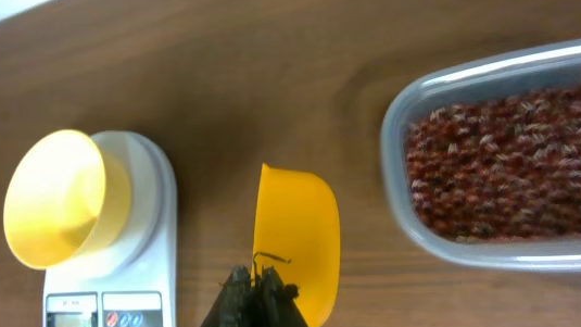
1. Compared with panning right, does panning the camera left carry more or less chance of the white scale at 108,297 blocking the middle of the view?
more
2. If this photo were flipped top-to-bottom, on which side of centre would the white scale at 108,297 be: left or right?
left
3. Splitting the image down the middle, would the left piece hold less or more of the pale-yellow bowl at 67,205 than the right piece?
more
